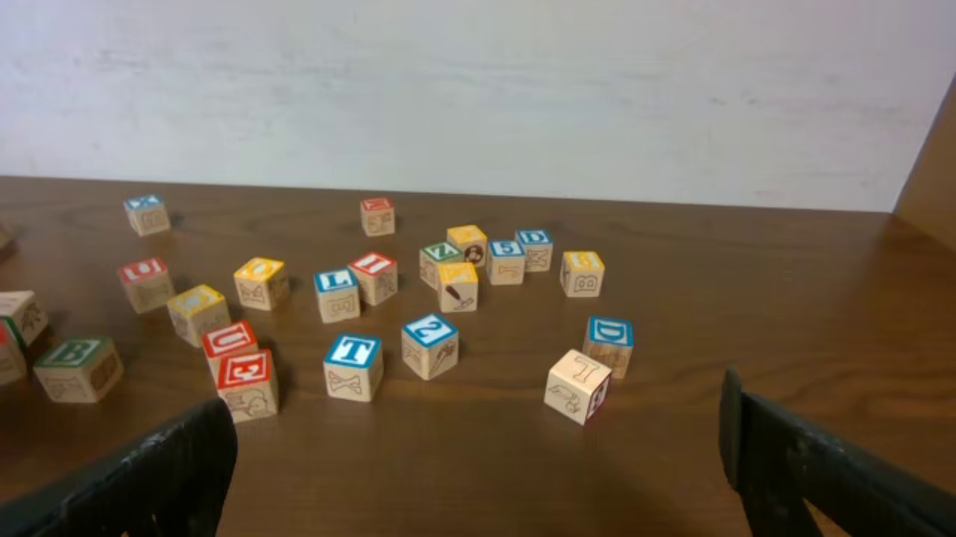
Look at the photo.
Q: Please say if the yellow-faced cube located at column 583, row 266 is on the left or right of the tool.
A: right
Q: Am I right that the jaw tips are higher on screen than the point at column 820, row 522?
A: yes
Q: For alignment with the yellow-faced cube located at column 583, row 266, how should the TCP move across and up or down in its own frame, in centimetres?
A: 9.4 cm to the right, then 10.5 cm down
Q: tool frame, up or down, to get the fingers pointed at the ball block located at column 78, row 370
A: down
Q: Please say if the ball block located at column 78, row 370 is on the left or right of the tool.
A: left
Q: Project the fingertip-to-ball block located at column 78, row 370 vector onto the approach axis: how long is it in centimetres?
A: 16.5 cm
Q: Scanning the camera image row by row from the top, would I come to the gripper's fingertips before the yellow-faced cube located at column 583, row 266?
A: no
